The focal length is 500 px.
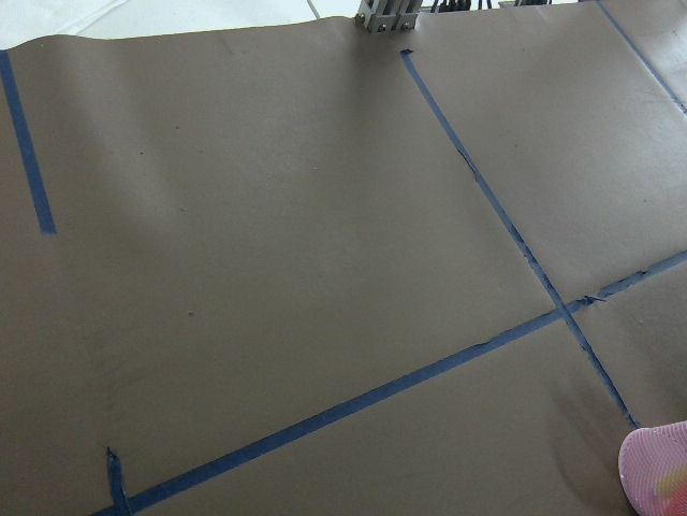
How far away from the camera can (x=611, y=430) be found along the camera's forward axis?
434mm

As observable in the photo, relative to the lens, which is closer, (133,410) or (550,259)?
(133,410)

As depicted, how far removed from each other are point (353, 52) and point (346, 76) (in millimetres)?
42

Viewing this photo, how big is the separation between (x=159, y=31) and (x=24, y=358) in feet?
1.528

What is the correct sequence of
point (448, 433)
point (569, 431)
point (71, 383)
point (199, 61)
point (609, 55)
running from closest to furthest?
point (71, 383)
point (448, 433)
point (569, 431)
point (199, 61)
point (609, 55)

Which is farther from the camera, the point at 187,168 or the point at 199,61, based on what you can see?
the point at 199,61

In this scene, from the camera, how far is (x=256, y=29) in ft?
1.752

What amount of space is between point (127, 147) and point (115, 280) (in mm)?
124

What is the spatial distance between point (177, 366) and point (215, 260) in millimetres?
90

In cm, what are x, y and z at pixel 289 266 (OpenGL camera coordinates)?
(-4.6, -0.4, -42.1)

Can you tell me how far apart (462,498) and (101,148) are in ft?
1.323

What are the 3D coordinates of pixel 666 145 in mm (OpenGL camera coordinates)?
(419, 150, -647)

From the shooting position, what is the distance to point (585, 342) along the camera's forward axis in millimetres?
470

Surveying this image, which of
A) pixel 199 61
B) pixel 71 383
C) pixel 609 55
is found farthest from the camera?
pixel 609 55

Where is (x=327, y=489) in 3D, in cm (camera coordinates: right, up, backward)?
(-1.1, -16.1, -35.2)

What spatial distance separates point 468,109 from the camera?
572 millimetres

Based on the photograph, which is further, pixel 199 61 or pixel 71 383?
pixel 199 61

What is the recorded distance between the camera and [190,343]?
371mm

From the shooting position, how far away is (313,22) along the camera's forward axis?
0.564 metres

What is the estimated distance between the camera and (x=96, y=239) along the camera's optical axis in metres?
0.386

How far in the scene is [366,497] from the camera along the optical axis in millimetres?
356

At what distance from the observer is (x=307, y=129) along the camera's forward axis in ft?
1.618

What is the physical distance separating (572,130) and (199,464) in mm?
549
